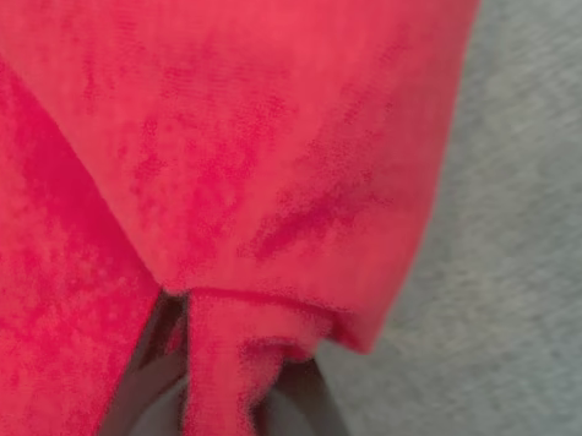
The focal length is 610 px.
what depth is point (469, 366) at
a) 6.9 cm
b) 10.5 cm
b

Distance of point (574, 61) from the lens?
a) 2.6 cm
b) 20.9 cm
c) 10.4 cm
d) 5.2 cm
c

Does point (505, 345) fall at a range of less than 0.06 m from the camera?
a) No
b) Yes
a

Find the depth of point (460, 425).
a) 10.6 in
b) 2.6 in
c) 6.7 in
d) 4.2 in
d

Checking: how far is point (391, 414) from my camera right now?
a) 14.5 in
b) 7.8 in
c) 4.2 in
c

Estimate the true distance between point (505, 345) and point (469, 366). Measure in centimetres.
0.7 cm.

